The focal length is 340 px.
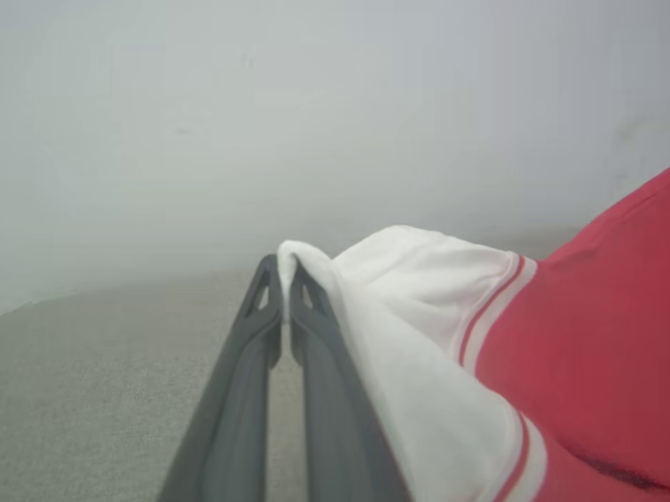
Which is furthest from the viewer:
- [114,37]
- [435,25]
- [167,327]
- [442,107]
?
[442,107]

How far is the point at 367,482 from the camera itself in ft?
0.173

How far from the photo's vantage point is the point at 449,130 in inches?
23.22

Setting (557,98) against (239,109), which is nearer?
(239,109)

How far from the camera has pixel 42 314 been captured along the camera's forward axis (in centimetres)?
38.0

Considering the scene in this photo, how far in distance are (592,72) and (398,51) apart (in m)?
0.359

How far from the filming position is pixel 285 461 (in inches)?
9.58

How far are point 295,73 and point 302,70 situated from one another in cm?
1.1

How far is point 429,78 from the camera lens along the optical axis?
1.765 ft

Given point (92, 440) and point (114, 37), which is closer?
point (92, 440)

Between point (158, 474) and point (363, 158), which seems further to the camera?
point (363, 158)

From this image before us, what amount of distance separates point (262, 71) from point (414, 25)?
0.764 feet

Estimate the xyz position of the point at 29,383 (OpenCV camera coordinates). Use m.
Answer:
(-0.290, 0.127, 0.291)

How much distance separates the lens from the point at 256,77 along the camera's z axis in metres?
0.475

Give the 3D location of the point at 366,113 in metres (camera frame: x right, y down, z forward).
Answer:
(0.049, -0.218, 0.541)

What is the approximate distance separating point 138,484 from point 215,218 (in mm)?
413

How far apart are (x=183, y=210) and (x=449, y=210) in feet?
1.604

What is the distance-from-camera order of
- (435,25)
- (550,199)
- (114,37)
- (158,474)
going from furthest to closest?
(550,199), (435,25), (114,37), (158,474)

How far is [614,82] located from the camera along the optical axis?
2.035ft

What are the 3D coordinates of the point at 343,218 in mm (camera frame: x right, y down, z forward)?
(15, -60, 626)

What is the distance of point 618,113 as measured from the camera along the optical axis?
65.6cm

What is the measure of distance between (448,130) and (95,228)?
615 millimetres

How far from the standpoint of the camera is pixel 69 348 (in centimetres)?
33.0
